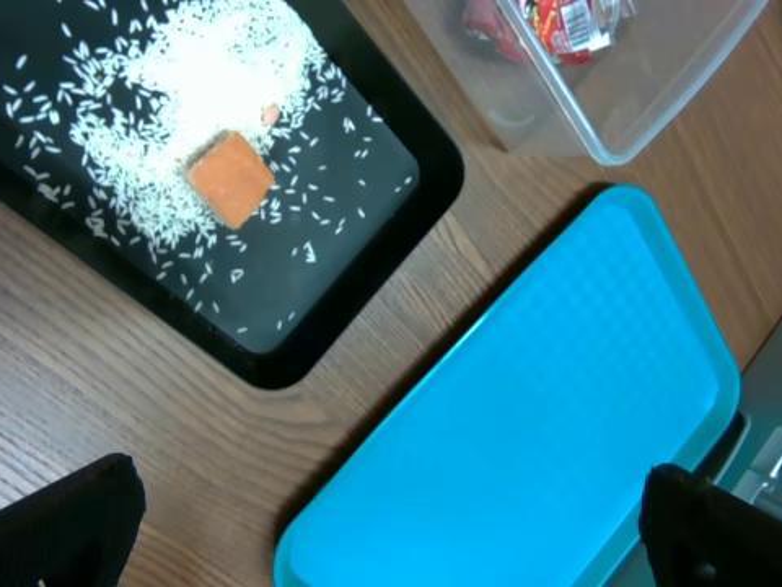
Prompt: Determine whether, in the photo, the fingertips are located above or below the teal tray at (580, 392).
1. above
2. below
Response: 2.

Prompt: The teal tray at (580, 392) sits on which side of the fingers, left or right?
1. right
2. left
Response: 1.

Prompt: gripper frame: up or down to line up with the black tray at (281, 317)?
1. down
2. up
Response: 1.

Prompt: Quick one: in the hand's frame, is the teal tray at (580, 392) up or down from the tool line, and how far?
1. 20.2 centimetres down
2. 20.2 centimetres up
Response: 1.

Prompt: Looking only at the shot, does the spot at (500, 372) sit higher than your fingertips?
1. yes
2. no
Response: 1.

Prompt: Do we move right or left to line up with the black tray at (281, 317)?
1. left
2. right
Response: 1.

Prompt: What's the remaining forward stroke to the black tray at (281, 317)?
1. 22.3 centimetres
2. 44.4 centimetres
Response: 1.

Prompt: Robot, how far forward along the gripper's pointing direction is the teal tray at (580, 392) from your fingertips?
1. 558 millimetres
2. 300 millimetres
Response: 2.

